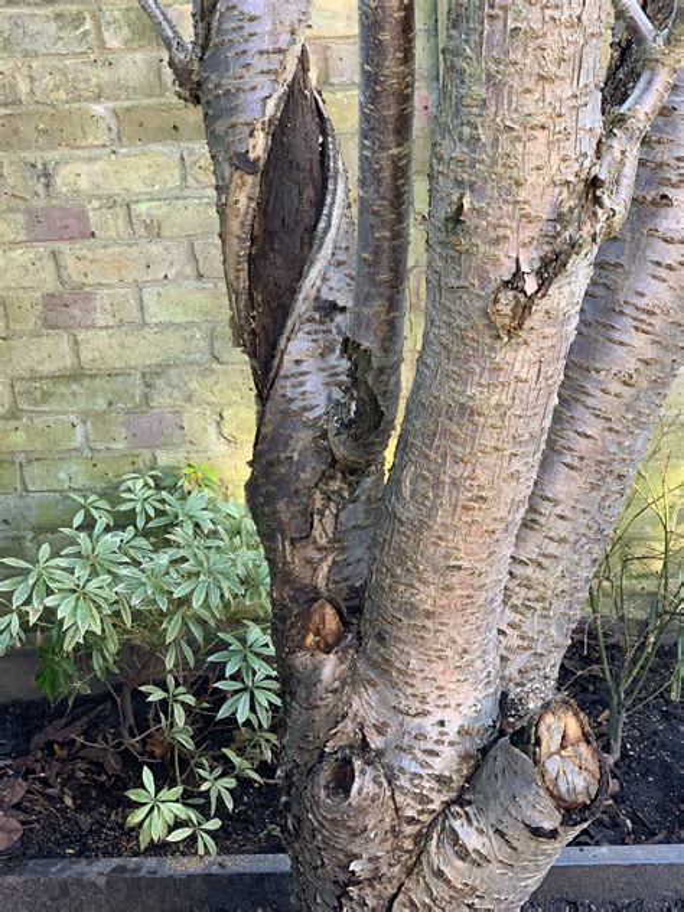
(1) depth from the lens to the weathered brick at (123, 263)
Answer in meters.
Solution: approximately 2.33 metres
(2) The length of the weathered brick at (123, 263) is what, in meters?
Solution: approximately 0.21 metres
